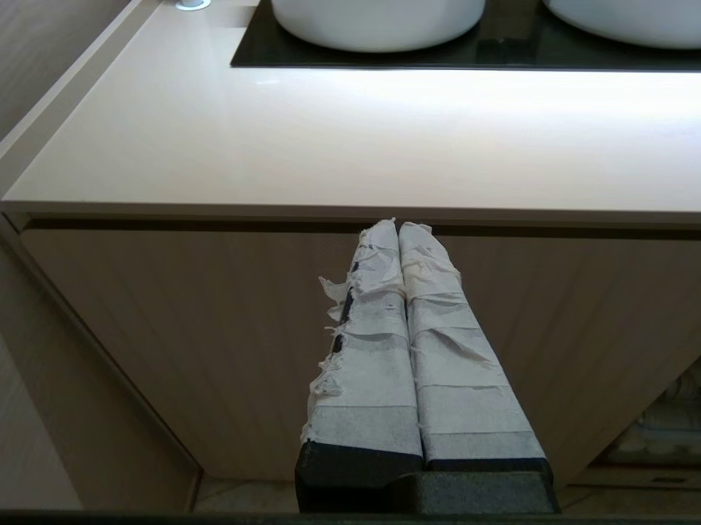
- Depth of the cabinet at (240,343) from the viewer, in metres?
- Approximately 0.637 metres
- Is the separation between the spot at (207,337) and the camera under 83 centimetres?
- Yes
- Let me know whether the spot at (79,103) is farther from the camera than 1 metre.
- No
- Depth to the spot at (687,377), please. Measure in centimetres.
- Approximately 98.7 centimetres
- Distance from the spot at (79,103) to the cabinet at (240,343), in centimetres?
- Approximately 35.4 centimetres
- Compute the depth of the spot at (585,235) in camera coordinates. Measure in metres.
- Approximately 0.461 metres
